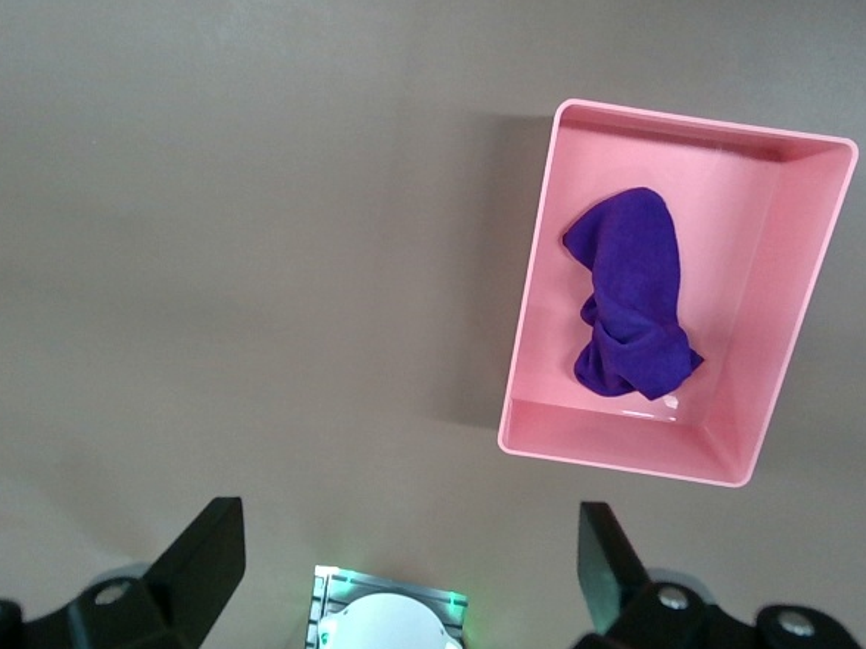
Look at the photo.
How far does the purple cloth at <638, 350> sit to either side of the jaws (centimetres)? Right 19.0 centimetres.
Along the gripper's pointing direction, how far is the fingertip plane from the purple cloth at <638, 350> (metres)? About 0.377 metres.
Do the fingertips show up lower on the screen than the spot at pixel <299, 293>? Yes.
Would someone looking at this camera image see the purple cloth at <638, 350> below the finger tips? No.
